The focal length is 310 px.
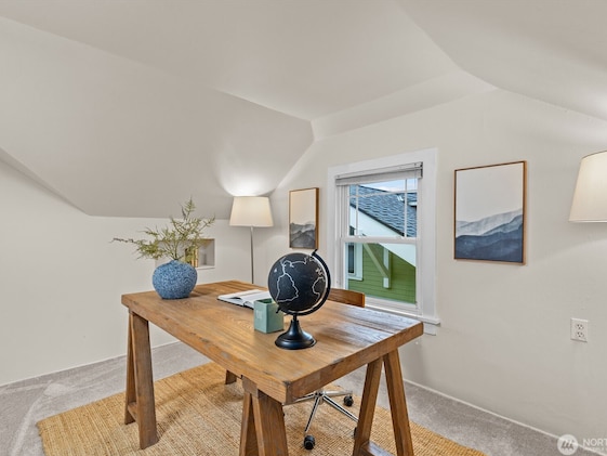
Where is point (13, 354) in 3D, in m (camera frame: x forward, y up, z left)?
(2.52, -0.99, 2.27)

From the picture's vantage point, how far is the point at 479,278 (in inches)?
81.7

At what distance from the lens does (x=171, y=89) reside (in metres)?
2.22

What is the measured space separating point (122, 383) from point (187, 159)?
1919 millimetres

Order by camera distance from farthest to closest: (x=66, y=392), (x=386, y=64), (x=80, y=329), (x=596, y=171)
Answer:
1. (x=80, y=329)
2. (x=66, y=392)
3. (x=386, y=64)
4. (x=596, y=171)

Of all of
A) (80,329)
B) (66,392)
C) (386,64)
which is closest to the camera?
(386,64)

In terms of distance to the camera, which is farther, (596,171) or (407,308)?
(407,308)

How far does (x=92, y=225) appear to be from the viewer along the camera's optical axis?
2887 millimetres

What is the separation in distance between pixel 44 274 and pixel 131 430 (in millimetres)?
1571

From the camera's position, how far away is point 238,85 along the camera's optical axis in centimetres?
228

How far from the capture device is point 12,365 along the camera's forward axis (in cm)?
252

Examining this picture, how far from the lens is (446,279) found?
7.38 feet

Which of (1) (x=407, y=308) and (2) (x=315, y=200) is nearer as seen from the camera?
(1) (x=407, y=308)

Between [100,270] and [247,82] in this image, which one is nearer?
[247,82]

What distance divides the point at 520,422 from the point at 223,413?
1871 millimetres

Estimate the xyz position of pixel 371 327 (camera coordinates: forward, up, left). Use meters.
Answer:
(1.34, -0.43, -0.29)

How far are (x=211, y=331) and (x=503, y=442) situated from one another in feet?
5.83

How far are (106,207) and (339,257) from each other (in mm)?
2179

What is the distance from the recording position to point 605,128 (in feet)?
5.29

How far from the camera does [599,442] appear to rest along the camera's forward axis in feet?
5.40

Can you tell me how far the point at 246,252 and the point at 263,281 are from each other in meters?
0.41

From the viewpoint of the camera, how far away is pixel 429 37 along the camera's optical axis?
1639mm

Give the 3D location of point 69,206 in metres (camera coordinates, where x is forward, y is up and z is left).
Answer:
(2.76, 0.19, 2.01)
